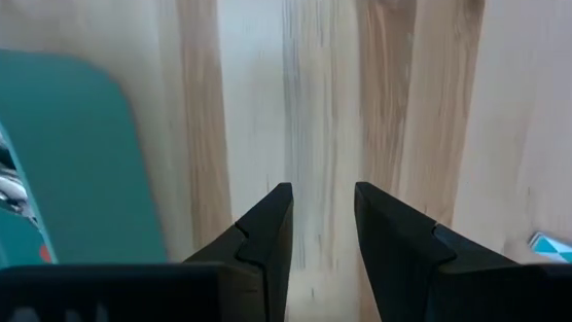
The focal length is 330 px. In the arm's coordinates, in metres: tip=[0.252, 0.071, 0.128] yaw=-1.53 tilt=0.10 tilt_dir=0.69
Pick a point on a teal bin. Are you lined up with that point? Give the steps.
Teal bin: pixel (54, 101)
Spot straight below the gripper: (320, 117)
Gap right in the picture ≈ -0.130 m
Gap up in the picture ≈ 0.024 m
Picture right, in the arm's axes = (cos(yaw), sin(yaw)) = (cos(-1.53), sin(-1.53)) = (0.041, -0.999)
Picture up, in the arm's axes = (-sin(yaw), cos(yaw)) = (0.999, 0.041)
Move = gap right × picture right + gap up × picture up = -0.130 × (0.041, -0.999) + 0.024 × (0.999, 0.041) = (0.019, 0.131) m
Target = tip + move = (0.252, 0.071) + (0.019, 0.131) = (0.271, 0.202) m
Distance to move = √(0.019² + 0.131²) = 0.132 m
Lined up (within 0.02 m)? 0.132 ≥ 0.02, so no
